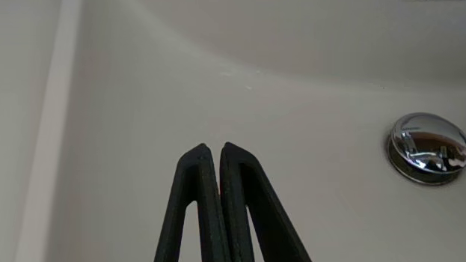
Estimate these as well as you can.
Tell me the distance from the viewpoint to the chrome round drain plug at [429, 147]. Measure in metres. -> Roughly 0.433 metres
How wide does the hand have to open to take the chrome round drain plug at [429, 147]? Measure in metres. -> Roughly 0.070 metres
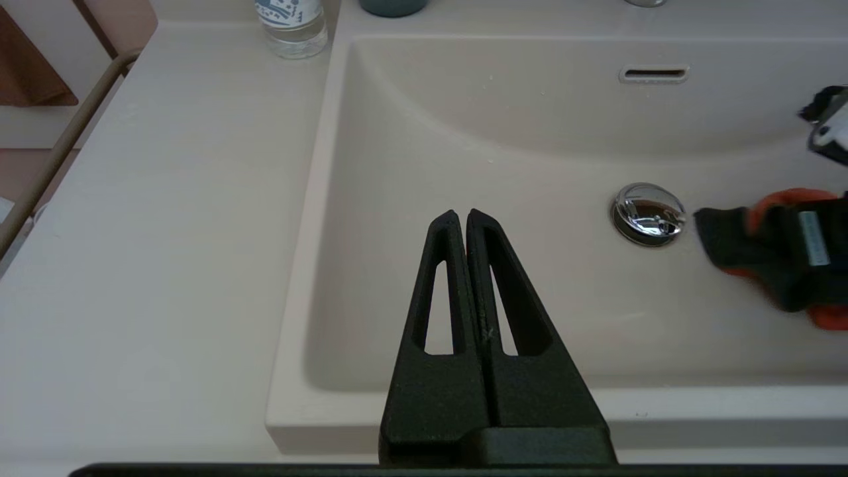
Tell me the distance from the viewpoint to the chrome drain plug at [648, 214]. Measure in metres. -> Roughly 0.435 metres
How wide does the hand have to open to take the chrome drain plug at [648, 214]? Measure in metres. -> Roughly 0.071 metres
